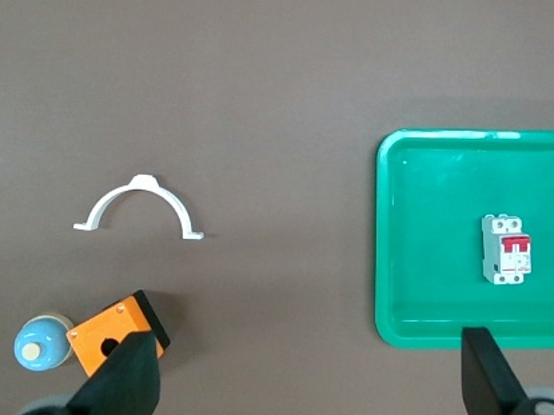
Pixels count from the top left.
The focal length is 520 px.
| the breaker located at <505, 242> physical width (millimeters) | 57 |
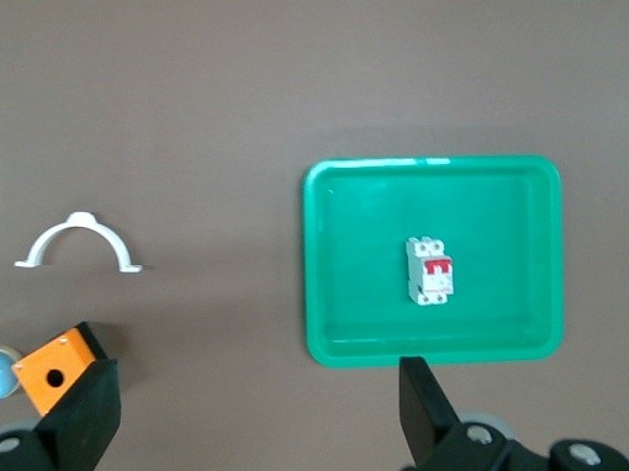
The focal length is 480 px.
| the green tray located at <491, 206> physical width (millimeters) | 328 |
